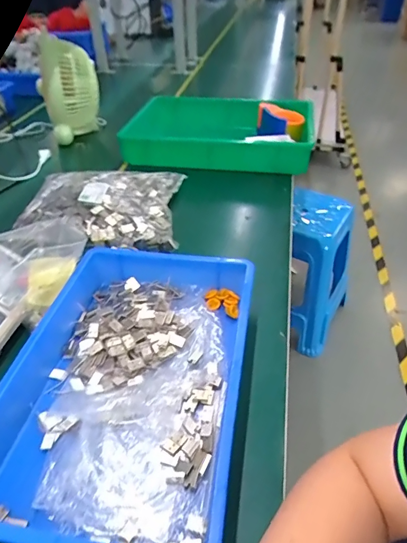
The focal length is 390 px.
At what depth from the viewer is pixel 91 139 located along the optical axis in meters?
1.09

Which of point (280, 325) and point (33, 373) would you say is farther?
point (280, 325)

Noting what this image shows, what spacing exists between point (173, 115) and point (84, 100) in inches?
9.96

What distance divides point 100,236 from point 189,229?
235 mm

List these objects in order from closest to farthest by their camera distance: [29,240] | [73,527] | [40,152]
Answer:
[73,527], [29,240], [40,152]

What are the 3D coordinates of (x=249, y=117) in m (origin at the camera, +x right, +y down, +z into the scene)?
(0.124, -0.413, 1.057)

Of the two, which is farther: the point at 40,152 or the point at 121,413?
the point at 40,152

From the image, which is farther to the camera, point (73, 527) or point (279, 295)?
point (279, 295)

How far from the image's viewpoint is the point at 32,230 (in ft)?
1.71

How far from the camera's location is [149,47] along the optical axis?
214.4 centimetres

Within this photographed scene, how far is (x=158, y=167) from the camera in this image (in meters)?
0.95

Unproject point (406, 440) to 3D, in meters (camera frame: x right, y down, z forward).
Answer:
(0.133, 0.110, 0.258)

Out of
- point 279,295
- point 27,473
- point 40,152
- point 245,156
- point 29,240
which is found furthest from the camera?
point 40,152

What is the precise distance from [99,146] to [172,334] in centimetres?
78.7

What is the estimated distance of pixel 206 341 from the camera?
0.51 metres

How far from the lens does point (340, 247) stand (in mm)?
1388

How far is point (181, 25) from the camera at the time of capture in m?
1.54

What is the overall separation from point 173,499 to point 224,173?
673 millimetres

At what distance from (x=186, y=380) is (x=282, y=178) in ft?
1.87

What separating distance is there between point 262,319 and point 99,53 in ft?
4.95

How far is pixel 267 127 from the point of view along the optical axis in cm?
101.6

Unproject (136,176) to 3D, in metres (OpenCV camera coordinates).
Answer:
(-0.137, -0.193, 0.801)

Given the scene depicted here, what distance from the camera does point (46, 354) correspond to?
479 millimetres
